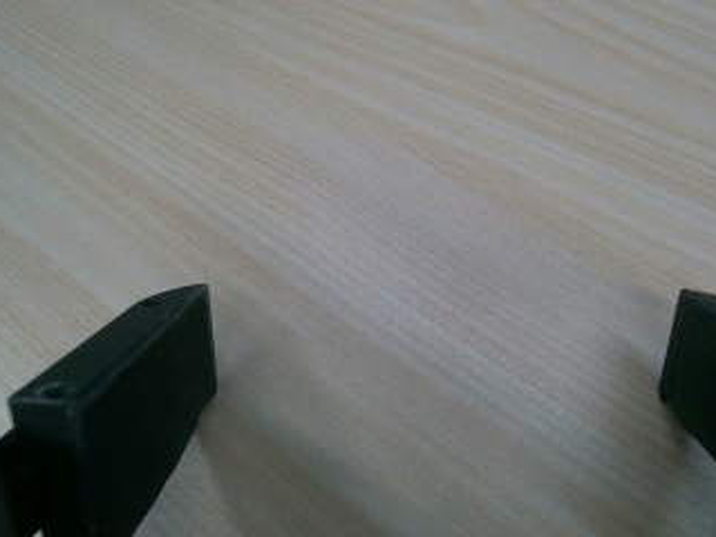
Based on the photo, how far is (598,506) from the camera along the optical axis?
0.284 ft

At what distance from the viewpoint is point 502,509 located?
88 mm

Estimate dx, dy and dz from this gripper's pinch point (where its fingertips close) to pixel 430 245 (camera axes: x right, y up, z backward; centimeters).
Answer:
(0.1, 1.2, -0.3)

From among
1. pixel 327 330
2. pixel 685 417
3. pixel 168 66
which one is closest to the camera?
pixel 685 417

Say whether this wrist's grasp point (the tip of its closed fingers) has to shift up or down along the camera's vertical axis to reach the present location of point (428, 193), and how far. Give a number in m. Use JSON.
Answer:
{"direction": "up", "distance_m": 0.025}

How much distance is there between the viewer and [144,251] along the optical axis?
4.64 inches

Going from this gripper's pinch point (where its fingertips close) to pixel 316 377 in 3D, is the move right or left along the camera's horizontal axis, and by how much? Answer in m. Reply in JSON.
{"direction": "left", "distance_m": 0.024}

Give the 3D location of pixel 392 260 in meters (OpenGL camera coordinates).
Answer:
(0.008, 0.002, -0.113)

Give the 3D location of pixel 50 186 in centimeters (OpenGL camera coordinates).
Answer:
(-7.8, 2.1, -12.8)

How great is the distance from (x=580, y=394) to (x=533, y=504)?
24 millimetres

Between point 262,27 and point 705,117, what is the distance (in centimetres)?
13.3

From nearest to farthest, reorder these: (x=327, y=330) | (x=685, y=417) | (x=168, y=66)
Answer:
(x=685, y=417) → (x=327, y=330) → (x=168, y=66)

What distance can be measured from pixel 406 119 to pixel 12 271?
10.3cm

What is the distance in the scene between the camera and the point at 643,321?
0.102 metres

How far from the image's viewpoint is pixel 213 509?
91mm

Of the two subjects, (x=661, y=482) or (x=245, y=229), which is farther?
(x=245, y=229)

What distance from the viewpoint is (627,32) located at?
145 millimetres

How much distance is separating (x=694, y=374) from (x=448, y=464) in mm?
45

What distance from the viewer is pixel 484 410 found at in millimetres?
96

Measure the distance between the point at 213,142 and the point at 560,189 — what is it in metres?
0.092

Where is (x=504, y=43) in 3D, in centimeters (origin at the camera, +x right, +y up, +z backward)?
(4.5, 6.9, -14.5)

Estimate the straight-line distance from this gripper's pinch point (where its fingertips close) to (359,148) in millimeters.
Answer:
45

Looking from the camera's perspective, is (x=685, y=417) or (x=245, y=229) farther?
(x=245, y=229)

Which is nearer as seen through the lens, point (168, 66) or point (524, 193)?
point (524, 193)

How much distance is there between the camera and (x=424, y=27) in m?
0.150

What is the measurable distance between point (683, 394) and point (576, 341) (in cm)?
2.6

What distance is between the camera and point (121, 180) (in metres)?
0.128
